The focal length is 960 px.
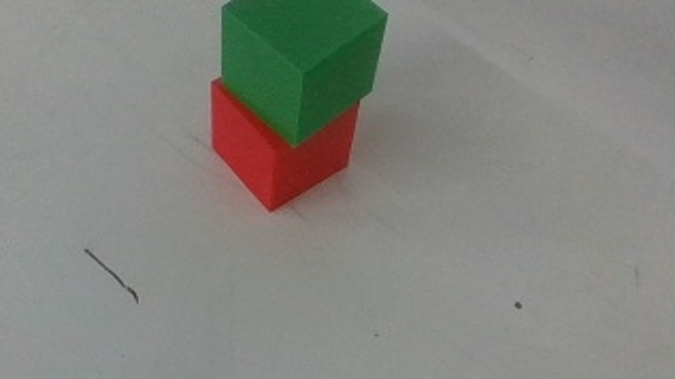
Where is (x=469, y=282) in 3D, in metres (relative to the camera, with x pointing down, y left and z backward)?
(0.044, -0.062, -0.465)

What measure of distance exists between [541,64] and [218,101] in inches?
7.38

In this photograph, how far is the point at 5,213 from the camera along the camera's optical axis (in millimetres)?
457

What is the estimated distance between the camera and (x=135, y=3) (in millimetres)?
539

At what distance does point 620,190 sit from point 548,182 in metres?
0.035

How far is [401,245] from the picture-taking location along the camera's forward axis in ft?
1.548

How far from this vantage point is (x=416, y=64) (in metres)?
0.535

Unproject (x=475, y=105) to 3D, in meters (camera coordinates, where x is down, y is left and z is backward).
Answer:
(-0.044, -0.071, -0.524)

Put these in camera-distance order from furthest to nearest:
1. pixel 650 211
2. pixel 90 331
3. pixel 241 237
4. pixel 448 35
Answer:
pixel 448 35 → pixel 650 211 → pixel 241 237 → pixel 90 331

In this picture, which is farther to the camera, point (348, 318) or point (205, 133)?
point (205, 133)

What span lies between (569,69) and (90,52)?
0.258m

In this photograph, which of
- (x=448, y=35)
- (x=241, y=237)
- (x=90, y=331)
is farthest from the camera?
(x=448, y=35)

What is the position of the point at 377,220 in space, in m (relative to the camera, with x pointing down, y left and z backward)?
(0.015, -0.020, -0.479)

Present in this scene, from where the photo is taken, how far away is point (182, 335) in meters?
0.433

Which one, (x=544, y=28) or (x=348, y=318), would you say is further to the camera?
(x=544, y=28)

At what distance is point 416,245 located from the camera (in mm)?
473

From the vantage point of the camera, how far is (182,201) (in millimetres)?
473

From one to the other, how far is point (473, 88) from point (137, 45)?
0.182 meters

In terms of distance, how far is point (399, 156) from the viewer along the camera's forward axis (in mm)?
501

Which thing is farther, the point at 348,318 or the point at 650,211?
the point at 650,211

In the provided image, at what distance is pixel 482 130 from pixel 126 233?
19.1cm

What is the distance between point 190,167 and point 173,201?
0.022m

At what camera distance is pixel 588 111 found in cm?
52.8
